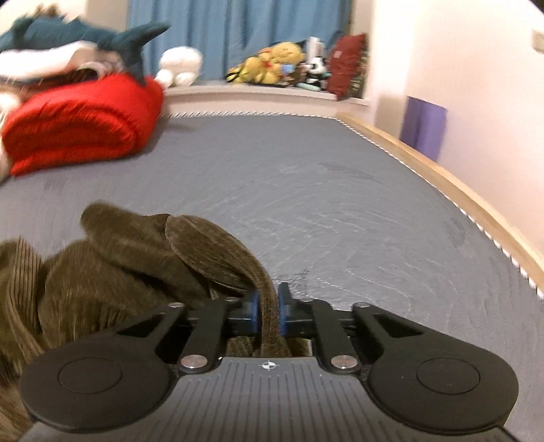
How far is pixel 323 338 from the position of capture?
0.069m

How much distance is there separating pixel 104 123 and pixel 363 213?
2.274 feet

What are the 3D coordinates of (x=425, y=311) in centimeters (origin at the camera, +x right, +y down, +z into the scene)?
(21.2, 11.3, 28.6)

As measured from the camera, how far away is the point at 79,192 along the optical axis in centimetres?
48.2

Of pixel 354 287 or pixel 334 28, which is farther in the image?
pixel 334 28

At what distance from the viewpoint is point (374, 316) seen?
0.083 meters

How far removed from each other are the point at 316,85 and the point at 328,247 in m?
1.169

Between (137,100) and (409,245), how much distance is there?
0.833 metres

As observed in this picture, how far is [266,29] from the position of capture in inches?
52.77

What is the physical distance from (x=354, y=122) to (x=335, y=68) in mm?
354

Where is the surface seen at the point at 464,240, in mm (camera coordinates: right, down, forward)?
(414, 23, 427)

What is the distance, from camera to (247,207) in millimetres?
466

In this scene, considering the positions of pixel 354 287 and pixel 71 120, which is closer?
pixel 354 287

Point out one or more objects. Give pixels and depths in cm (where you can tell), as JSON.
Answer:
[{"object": "pants", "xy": [51, 292]}, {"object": "purple box", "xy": [425, 125], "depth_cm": 85.9}, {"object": "folded red blanket", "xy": [78, 125], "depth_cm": 52.5}, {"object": "bunched olive pant leg", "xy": [190, 252]}]

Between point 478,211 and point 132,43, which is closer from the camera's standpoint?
point 478,211

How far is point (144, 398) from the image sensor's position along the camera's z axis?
4.1 centimetres

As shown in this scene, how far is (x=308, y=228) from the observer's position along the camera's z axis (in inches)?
16.71

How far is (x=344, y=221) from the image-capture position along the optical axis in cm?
45.0
